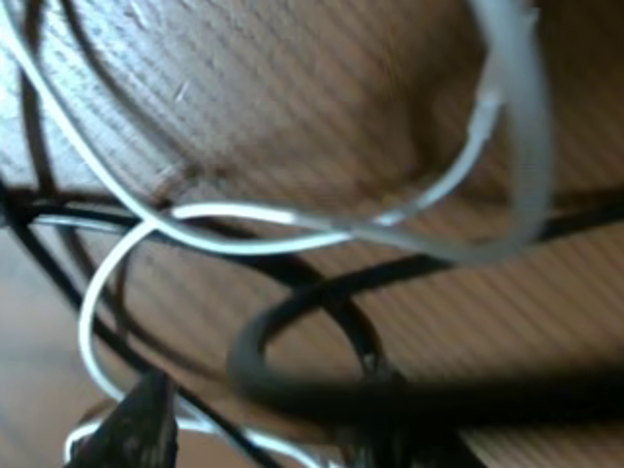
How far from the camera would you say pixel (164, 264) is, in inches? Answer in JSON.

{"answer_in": 6.1}

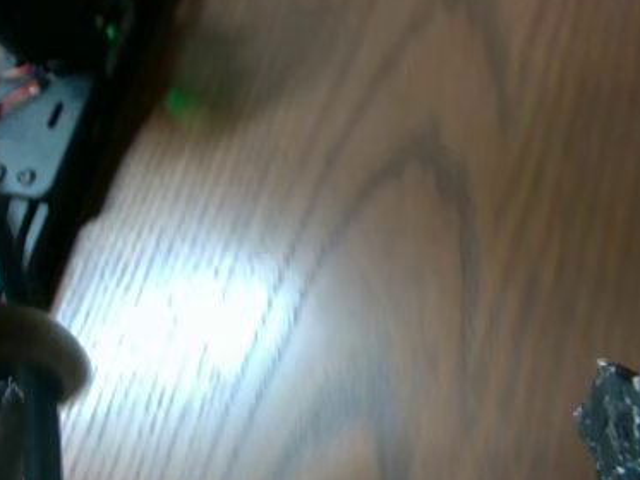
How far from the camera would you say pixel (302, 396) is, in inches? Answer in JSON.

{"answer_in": 9.2}

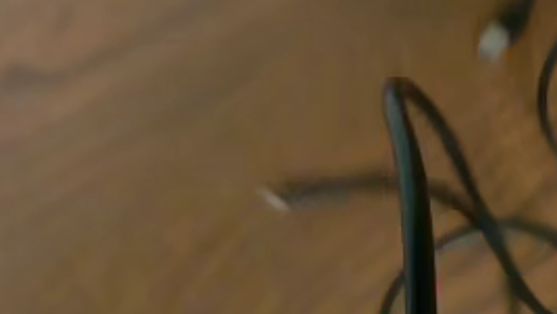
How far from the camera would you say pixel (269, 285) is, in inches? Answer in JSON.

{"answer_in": 13.9}

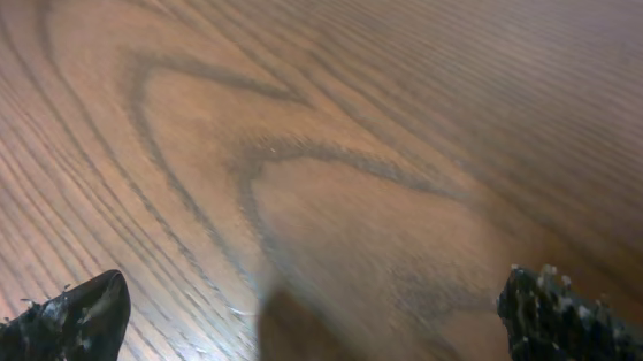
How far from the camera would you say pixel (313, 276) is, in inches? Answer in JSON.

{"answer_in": 5.9}

